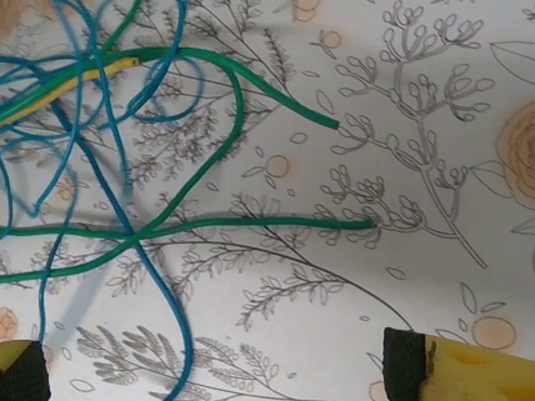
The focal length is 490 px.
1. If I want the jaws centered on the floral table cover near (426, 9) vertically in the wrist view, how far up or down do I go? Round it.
5 cm up
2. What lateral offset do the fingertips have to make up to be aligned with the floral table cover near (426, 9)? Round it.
8 cm to the right
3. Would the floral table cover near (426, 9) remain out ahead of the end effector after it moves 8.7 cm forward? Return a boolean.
True
